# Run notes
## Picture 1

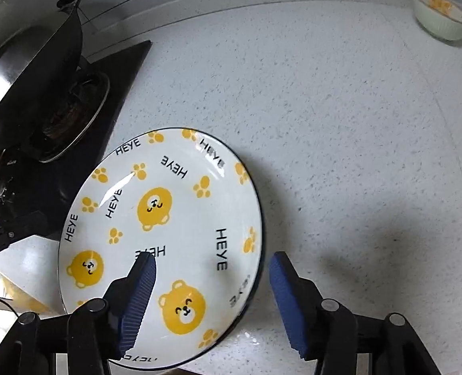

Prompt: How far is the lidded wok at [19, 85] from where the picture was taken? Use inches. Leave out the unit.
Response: 7.8

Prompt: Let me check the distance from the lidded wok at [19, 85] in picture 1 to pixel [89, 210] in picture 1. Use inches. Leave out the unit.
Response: 7.7

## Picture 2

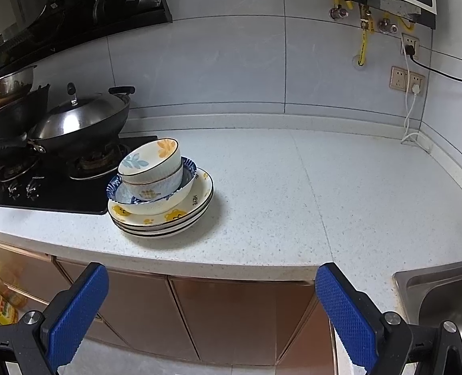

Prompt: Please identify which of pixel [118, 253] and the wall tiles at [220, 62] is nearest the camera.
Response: pixel [118, 253]

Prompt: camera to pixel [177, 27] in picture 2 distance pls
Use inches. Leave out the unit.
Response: 25.9

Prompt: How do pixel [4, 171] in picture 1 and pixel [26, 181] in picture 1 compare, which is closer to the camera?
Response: pixel [26, 181] in picture 1

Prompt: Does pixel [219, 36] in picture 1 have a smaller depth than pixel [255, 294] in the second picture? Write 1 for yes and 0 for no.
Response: 1

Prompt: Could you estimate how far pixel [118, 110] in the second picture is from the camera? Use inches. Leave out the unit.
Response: 22.2

